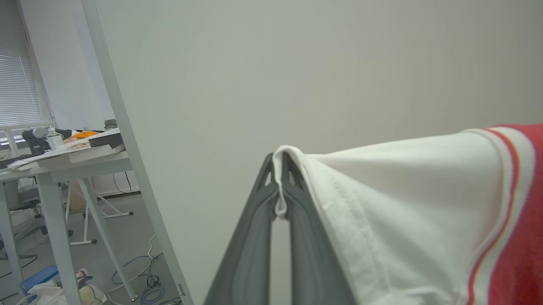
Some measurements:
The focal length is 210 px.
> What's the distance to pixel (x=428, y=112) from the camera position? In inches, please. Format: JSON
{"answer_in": 11.9}
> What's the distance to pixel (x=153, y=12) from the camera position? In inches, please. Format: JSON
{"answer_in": 10.9}
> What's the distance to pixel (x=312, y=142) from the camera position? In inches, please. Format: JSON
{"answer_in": 12.6}
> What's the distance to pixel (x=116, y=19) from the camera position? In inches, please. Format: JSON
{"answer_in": 11.0}
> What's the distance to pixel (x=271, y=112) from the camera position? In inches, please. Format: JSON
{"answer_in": 12.2}
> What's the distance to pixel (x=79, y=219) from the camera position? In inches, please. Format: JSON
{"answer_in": 74.3}
